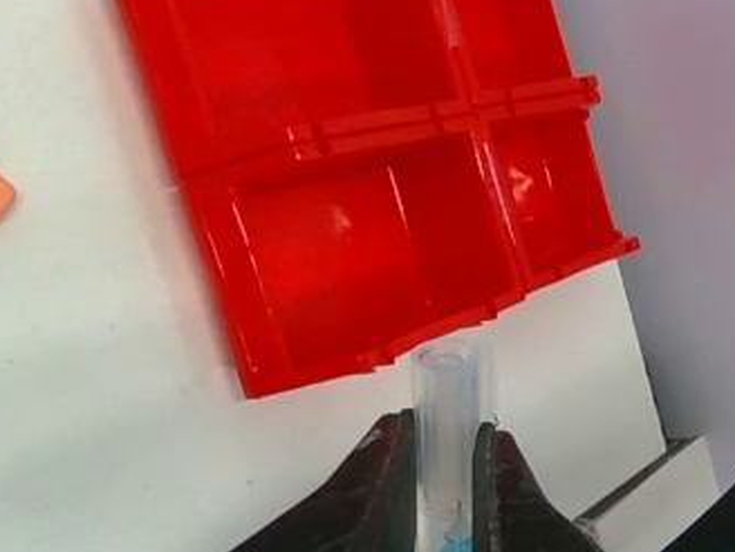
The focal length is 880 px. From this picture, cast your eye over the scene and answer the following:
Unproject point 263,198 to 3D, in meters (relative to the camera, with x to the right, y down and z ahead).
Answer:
(-0.059, -0.044, 0.530)

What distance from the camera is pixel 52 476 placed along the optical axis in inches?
16.99

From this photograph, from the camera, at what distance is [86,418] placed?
0.45 m

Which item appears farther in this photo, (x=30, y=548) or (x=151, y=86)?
(x=151, y=86)

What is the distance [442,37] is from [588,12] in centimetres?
28.7

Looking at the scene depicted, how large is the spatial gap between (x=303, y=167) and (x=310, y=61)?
0.391ft

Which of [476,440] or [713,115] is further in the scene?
[713,115]

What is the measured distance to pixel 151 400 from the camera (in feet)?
1.54

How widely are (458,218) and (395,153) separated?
0.06 metres

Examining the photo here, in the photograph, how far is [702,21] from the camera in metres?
0.70

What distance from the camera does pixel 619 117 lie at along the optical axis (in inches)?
30.39

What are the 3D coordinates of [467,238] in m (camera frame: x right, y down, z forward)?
(0.064, -0.023, 0.563)

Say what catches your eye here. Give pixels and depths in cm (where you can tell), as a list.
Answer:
- clear plastic tube [447,387]
- red four-compartment plastic tray [303,48]: 57.0 cm

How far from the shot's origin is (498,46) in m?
0.69

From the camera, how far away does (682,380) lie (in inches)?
30.98

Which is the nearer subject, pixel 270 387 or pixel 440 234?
pixel 270 387

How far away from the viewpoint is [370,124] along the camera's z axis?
49.1 cm

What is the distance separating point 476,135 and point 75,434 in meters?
0.28
